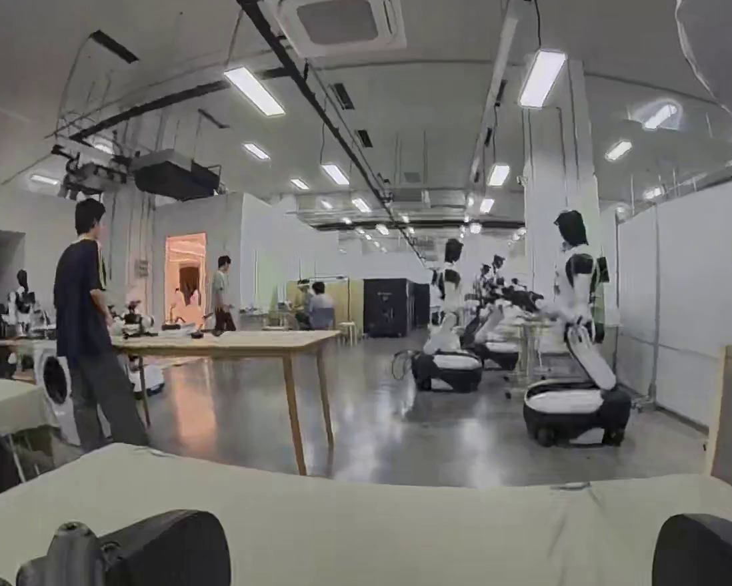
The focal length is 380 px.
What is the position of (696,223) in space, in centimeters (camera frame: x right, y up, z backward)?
(231.3, 58.6, -197.4)

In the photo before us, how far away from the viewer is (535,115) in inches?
212.31

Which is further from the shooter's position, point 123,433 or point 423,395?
point 423,395

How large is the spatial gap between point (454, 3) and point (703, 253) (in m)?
4.69

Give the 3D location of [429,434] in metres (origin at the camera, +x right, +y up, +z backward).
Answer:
(0.431, -1.000, -2.515)

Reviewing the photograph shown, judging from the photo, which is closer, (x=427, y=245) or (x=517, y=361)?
(x=517, y=361)

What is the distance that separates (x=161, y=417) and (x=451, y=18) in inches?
242.10

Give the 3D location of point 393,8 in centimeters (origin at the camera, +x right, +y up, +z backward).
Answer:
(9.2, 229.0, -252.3)

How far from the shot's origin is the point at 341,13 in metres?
2.60

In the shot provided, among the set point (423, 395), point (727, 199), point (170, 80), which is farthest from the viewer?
point (170, 80)

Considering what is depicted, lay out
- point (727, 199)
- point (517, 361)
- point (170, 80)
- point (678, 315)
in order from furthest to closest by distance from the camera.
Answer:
point (170, 80), point (517, 361), point (678, 315), point (727, 199)

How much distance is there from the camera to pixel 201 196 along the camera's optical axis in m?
7.23

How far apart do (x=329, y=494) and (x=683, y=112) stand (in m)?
8.71

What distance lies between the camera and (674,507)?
56.3 centimetres

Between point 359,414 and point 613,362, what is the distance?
8.973 feet

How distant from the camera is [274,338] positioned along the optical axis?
81.70 inches

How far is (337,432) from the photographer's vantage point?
2.72 m

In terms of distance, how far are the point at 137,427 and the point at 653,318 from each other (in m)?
3.98

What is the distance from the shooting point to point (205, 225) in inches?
286.09

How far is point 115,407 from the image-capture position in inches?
74.08

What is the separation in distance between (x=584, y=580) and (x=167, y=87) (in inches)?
330.07

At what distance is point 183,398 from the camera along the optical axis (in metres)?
3.73
